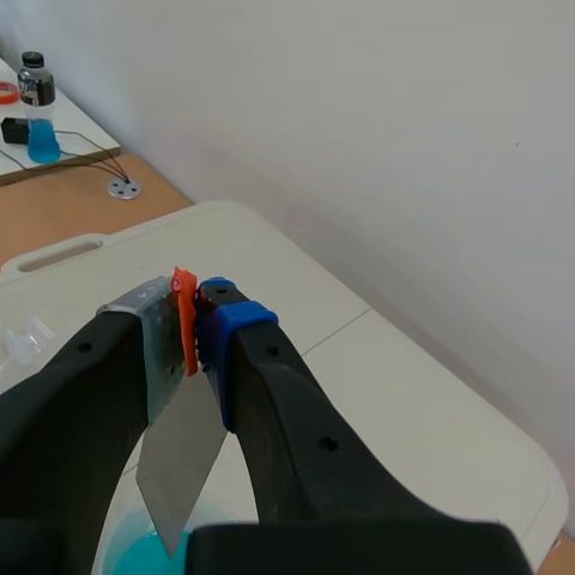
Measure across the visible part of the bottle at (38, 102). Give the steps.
Actual size ≈ 22.5 cm
Endpoints: (32, 52), (46, 161)
Size in pixels = sqrt((46 - 32)^2 + (161 - 52)^2) = 110 px
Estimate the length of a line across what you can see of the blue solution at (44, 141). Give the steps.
Actual size ≈ 9.2 cm
Endpoints: (44, 120), (44, 163)
Size in pixels = 163 - 120 = 43 px
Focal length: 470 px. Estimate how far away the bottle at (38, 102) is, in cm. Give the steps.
Distance = focal length * actual size / size in pixels = 470 * 22.5 / 110 = 96.1 cm
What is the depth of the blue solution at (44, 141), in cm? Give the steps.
Distance = focal length * actual size / size in pixels = 470 * 9.2 / 43 = 100.6 cm
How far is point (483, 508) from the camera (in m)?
0.42
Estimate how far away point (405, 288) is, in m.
0.71
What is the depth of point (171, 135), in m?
0.99
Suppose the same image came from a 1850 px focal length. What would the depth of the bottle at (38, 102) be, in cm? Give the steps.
Distance = focal length * actual size / size in pixels = 1850 * 22.5 / 110 = 378.4 cm
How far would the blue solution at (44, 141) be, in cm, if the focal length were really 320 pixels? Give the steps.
Distance = focal length * actual size / size in pixels = 320 * 9.2 / 43 = 68.5 cm
